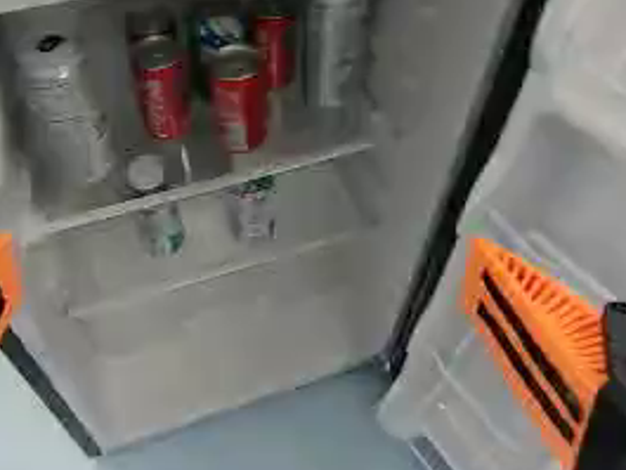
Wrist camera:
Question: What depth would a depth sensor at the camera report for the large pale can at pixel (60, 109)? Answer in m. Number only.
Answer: 0.464

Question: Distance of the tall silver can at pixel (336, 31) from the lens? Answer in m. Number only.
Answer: 0.541

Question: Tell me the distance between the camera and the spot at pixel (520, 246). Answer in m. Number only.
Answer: 0.432

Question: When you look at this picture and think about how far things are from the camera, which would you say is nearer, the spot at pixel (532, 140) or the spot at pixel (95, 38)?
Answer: spot at pixel (532, 140)

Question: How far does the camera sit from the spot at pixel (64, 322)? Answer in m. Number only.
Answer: 0.637

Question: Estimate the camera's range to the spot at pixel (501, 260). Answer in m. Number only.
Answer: 0.171

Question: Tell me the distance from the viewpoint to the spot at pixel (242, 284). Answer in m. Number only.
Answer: 0.866

